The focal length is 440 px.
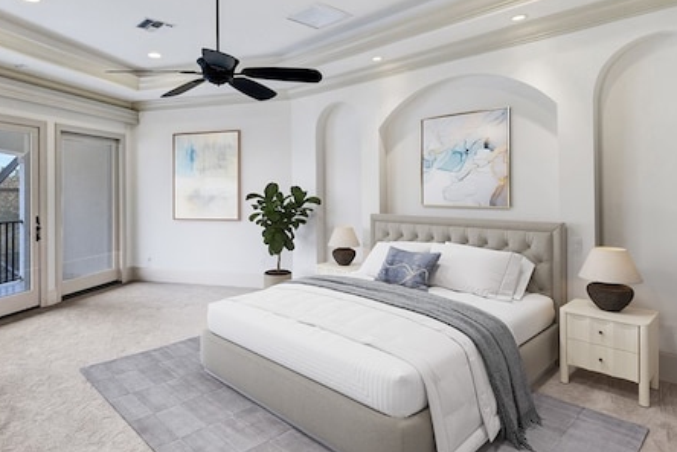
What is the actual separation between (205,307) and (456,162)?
3314 mm

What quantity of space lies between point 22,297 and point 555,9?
19.8ft

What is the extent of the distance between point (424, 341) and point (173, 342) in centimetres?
260

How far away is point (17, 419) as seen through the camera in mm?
2658

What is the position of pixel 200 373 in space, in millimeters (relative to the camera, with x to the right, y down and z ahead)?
(-1097, 1147, 3411)

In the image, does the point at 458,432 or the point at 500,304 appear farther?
the point at 500,304

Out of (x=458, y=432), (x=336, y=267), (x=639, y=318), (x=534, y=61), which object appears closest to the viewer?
(x=458, y=432)

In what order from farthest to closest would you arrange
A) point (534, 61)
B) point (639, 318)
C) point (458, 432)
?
1. point (534, 61)
2. point (639, 318)
3. point (458, 432)

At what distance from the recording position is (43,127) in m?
4.83

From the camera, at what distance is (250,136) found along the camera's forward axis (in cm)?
598

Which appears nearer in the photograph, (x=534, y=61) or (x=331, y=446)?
(x=331, y=446)

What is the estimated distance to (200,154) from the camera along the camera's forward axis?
20.1 ft

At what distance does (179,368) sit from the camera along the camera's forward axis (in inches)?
137

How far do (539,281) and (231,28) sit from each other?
3.53 m

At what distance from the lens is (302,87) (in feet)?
17.8

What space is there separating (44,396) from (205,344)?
114cm

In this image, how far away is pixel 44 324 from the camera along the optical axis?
4.44 m

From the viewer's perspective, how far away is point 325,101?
531cm

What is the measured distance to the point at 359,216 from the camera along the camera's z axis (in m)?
5.35

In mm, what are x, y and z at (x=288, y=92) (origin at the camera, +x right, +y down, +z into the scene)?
(-675, -1782, 5634)

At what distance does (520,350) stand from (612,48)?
235 centimetres

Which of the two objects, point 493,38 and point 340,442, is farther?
point 493,38

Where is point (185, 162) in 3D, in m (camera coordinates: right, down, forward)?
(-2.29, -0.95, 6.20)
